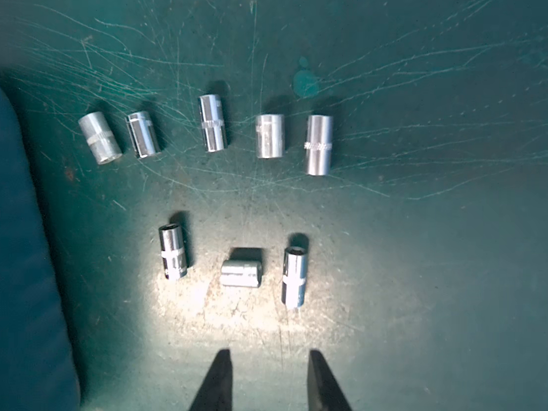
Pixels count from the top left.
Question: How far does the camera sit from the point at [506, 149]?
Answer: approximately 15.1 cm

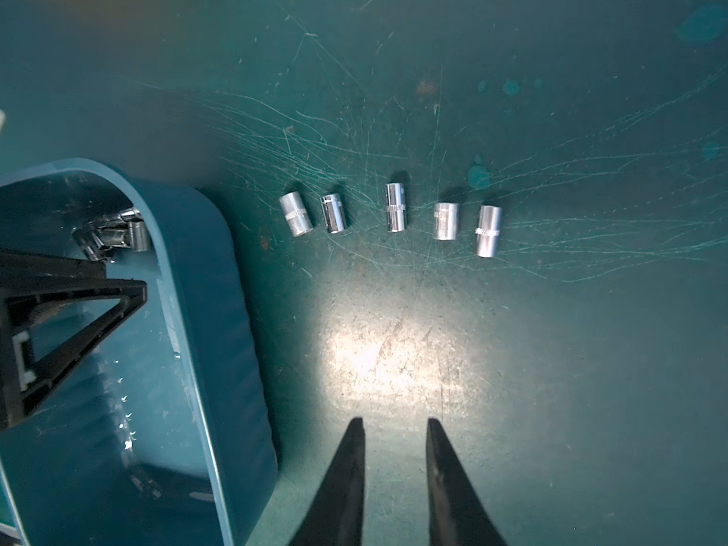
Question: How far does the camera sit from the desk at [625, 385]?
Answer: approximately 16.8 cm

